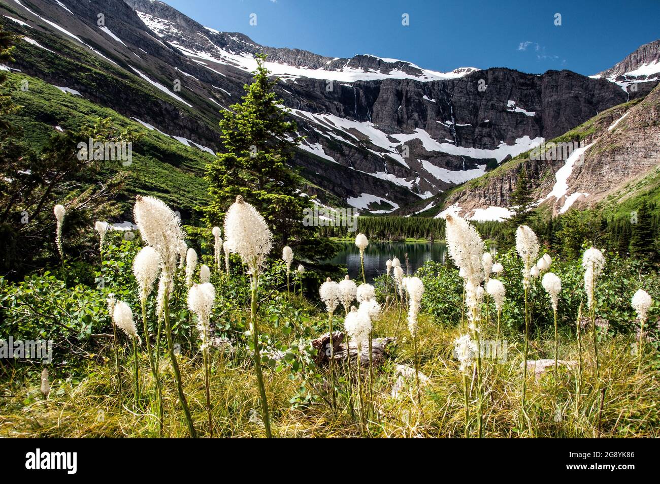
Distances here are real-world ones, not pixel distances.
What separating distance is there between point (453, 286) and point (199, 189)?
216 feet

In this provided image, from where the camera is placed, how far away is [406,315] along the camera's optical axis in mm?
6902

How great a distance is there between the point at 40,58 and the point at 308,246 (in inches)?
4322

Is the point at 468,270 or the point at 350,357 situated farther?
the point at 350,357

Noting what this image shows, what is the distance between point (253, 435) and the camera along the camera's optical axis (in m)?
2.67

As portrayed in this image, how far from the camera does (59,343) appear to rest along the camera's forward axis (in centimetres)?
407

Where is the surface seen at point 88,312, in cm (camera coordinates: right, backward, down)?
(-332, -392, 96)

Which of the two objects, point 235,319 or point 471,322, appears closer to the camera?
point 471,322

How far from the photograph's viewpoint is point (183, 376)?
11.9 feet

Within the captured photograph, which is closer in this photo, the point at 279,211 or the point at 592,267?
the point at 592,267

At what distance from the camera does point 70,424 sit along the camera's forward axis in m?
2.68

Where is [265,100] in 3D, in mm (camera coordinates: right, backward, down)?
(-3114, -13742, -6791)

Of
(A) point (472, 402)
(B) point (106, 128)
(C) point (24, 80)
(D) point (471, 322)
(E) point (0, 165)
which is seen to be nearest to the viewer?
(D) point (471, 322)

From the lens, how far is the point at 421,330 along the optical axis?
19.4 ft

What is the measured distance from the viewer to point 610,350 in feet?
13.4

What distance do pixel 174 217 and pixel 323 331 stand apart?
430 cm

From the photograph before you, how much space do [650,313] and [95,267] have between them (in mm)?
12358

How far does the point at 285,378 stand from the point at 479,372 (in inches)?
94.5

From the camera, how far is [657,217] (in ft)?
261

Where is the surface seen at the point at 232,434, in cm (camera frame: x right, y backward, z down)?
(-96, -281, 190)

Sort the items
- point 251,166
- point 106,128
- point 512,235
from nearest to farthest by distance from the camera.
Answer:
point 106,128, point 251,166, point 512,235

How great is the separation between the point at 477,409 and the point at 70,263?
9323 mm

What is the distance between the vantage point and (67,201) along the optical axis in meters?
9.55
